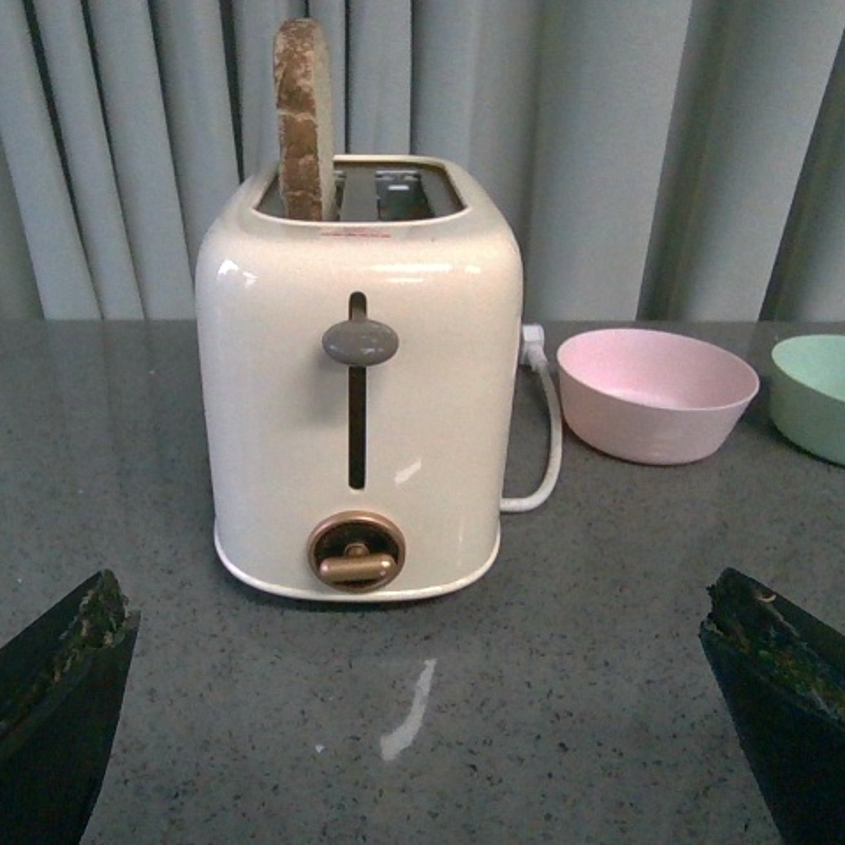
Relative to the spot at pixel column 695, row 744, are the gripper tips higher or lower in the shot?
Higher
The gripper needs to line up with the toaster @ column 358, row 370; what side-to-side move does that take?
Left 0.3 centimeters
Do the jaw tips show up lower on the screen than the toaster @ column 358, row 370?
Yes
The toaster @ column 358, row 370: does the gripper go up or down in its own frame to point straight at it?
Down
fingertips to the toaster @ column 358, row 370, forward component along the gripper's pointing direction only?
13.4 centimeters
